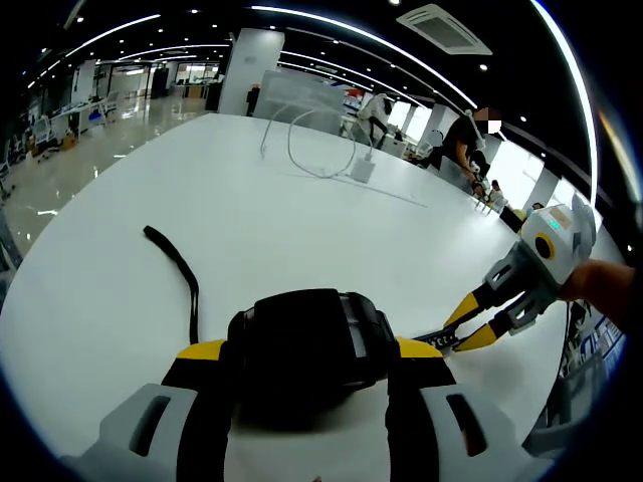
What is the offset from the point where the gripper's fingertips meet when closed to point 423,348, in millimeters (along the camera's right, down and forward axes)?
(49, -6, -30)

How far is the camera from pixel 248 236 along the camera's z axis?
0.775 feet

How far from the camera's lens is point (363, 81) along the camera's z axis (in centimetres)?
481.0

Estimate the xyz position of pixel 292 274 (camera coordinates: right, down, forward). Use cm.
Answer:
(-2.3, 3.2, 21.3)

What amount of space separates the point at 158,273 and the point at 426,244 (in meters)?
0.41

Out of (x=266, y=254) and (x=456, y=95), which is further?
(x=456, y=95)

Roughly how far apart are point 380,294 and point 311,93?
1.11 meters

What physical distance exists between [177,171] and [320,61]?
6509mm

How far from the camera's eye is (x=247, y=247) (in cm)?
22.2

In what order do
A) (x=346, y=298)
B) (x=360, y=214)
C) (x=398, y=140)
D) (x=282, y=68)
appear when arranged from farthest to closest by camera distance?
(x=282, y=68)
(x=398, y=140)
(x=360, y=214)
(x=346, y=298)

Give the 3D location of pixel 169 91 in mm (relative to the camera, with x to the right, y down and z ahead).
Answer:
(-3685, -3800, 3331)

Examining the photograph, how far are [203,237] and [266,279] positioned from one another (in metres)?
0.09

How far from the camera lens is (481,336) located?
0.15 m

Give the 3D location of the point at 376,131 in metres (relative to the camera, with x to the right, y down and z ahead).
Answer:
(0.759, -1.415, 2.348)

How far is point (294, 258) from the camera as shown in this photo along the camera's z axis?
0.23 meters

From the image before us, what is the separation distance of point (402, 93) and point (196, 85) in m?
5.76

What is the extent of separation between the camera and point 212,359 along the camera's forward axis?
75 mm

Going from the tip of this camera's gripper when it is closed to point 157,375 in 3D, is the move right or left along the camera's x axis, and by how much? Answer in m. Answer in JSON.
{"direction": "left", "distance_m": 0.114}

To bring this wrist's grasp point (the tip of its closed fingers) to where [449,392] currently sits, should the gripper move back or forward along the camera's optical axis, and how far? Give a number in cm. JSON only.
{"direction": "back", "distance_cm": 6.5}

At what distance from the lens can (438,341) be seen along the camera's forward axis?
0.17 metres

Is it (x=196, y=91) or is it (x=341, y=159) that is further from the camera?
(x=196, y=91)

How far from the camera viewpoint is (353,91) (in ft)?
16.04

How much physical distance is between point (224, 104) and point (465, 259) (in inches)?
211.07

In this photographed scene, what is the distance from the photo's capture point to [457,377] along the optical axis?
0.514 feet

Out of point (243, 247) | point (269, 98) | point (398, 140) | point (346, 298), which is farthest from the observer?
point (398, 140)

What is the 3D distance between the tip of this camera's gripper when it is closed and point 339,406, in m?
0.07

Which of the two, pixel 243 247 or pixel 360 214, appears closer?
pixel 243 247
